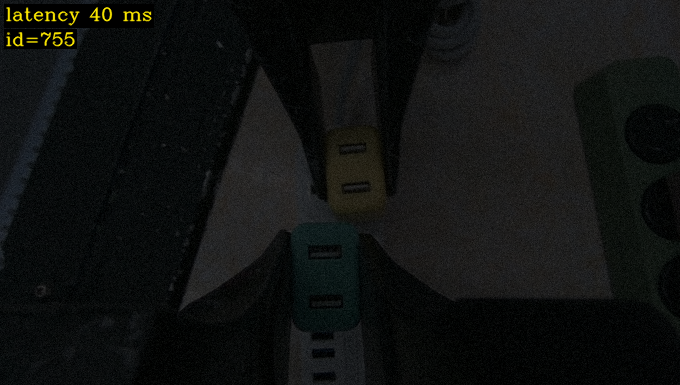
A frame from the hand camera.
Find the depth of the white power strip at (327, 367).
21 centimeters.

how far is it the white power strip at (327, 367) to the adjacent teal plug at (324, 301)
10 centimeters.

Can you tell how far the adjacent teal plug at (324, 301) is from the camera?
13 centimeters.

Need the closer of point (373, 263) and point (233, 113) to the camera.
Point (373, 263).

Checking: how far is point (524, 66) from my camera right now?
24 centimeters.

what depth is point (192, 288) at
22 centimeters.

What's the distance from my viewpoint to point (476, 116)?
24 centimeters.

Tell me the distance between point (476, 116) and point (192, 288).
22 centimeters.

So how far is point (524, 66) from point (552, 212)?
10 centimeters.

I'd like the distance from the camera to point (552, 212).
23 centimeters.

